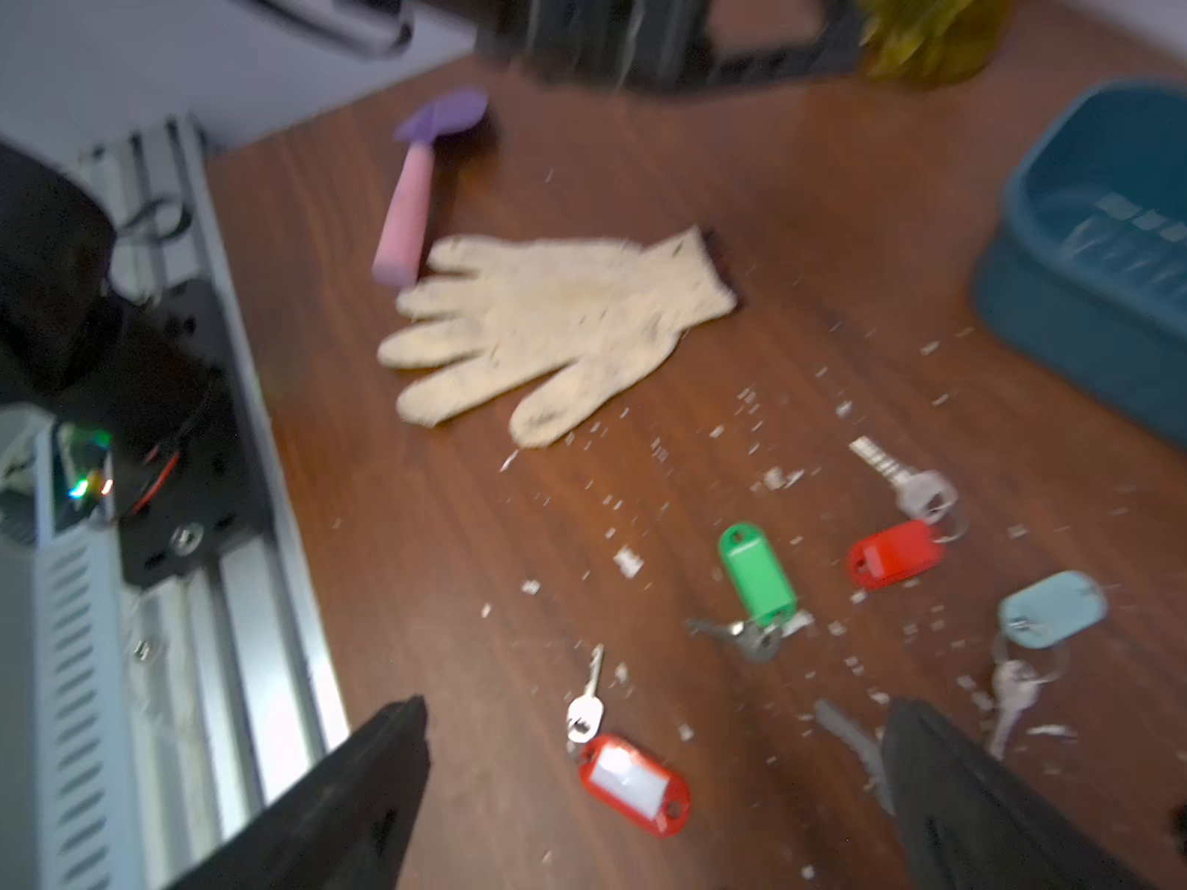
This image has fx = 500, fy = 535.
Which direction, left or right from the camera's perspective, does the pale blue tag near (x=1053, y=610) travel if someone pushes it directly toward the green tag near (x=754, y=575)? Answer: Left
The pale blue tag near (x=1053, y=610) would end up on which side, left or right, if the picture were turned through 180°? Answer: Left
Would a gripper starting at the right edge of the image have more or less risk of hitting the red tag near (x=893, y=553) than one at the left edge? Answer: More
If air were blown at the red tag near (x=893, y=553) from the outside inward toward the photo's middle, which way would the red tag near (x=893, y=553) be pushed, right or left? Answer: Left
